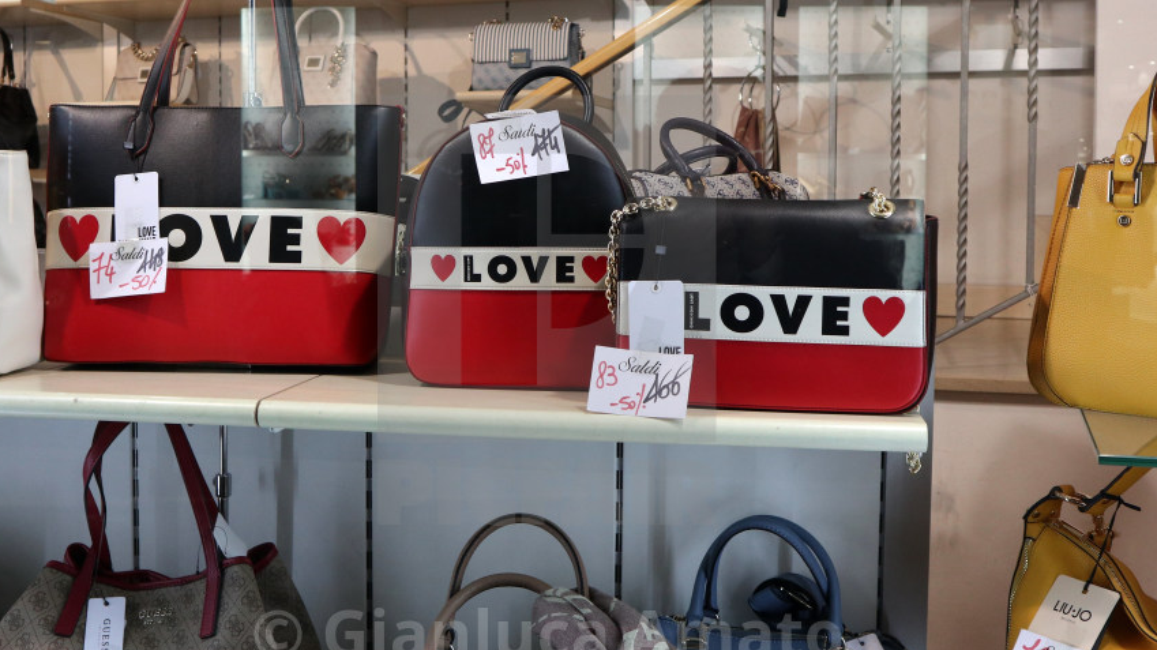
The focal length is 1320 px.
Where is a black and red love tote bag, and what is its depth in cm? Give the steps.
Pixel: (232, 218)
Edges: (44, 286), (397, 162)
Span in the image = √((397 − 44)² + (286 − 162)²) = 374 px
Actual span ≈ 37.7 cm
Distance from the camera = focal length × actual span / span in the image = 1320 × 37.7 / 374 = 133.1 cm
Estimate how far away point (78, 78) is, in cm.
327.0
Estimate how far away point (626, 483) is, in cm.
143.0
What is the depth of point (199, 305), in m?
1.334
